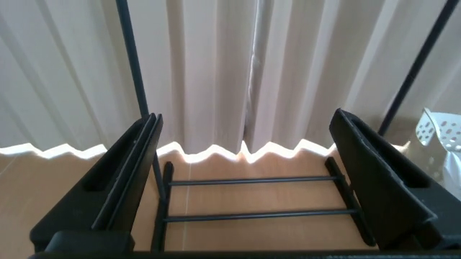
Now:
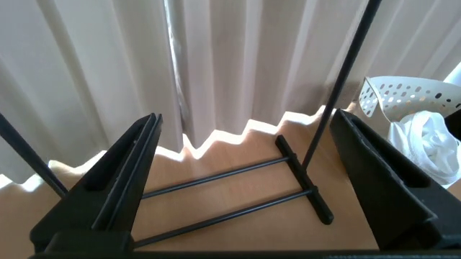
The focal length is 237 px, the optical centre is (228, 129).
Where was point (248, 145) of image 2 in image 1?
[298, 161]
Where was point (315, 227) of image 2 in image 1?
[356, 245]
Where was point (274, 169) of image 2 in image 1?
[321, 185]
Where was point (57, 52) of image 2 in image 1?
[170, 53]
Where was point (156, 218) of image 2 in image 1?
[209, 202]
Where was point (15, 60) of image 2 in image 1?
[142, 56]
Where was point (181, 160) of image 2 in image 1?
[236, 161]
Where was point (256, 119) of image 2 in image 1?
[309, 139]
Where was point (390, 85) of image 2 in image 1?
[453, 124]
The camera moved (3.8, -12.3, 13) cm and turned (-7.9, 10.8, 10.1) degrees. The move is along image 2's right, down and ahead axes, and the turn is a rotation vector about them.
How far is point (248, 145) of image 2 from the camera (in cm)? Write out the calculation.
Same point in image 1: (298, 161)
Lens distortion: small
Without the rotation = (298, 161) rotated by (7.9, -10.8, -10.1) degrees = (253, 119)
Disparity in y = 119 - 145 = -26 px
Pixels from centre = 119 - 129 = -10 px
Depth = (focal length · move down - pixels from centre · move ahead) / disparity = (237 · (-12.3) - (-10) · 13) / (-26) = (-2915.1 - (-130)) / (-26) = -2785.1 / (-26) = 107.1 cm
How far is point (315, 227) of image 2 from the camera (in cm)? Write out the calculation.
Same point in image 1: (356, 245)
Lens distortion: small
Without the rotation = (356, 245) rotated by (7.9, -10.8, -10.1) degrees = (312, 182)
Disparity in y = 182 - 227 = -45 px
Pixels from centre = 182 - 129 = 53 px
Depth = (focal length · move down - pixels from centre · move ahead) / disparity = (237 · (-12.3) - 53 · 13) / (-45) = (-2915.1 - 689) / (-45) = -3604.1 / (-45) = 80.1 cm
